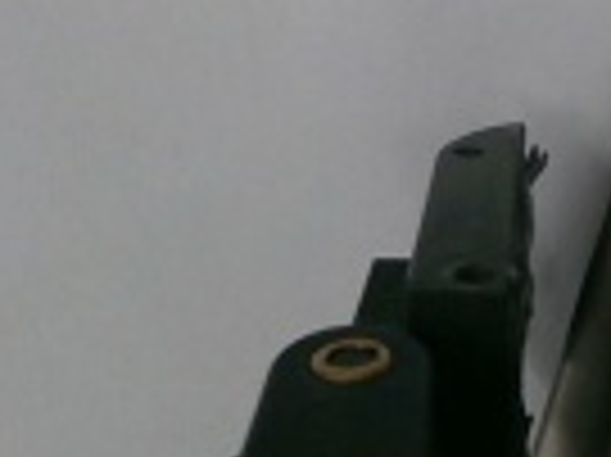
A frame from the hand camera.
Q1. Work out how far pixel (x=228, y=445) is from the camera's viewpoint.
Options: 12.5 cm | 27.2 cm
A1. 12.5 cm

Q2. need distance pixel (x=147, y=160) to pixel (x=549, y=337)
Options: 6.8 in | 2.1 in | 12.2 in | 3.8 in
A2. 2.1 in

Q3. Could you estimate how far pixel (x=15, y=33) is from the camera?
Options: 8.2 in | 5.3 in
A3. 5.3 in

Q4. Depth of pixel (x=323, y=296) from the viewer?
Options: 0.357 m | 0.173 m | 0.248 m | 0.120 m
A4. 0.120 m

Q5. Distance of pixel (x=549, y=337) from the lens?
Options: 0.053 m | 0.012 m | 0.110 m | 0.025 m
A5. 0.110 m

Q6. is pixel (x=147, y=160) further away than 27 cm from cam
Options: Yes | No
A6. No

